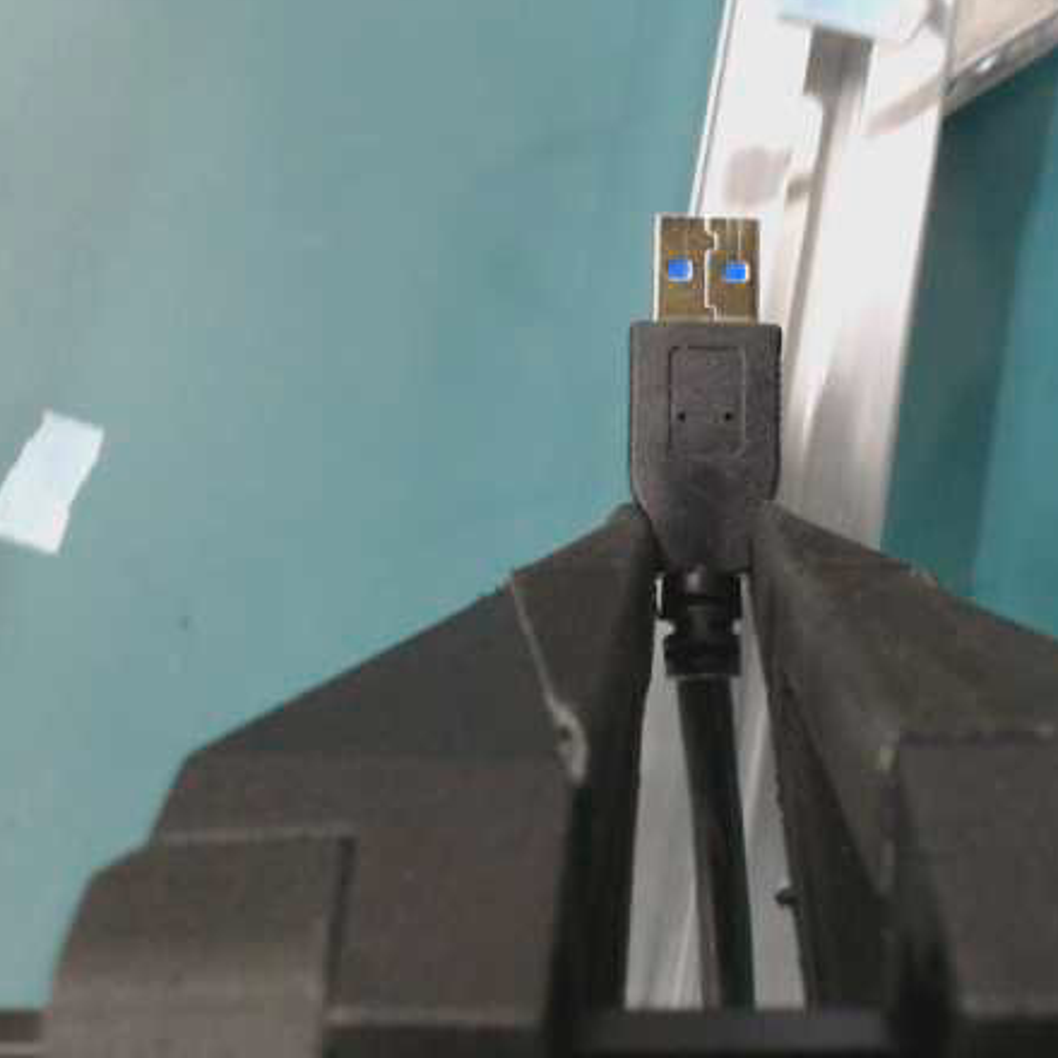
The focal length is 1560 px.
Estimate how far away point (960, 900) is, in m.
0.07
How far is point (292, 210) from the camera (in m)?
0.22
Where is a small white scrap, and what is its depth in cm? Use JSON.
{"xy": [30, 510], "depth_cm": 21.0}
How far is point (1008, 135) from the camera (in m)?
0.23
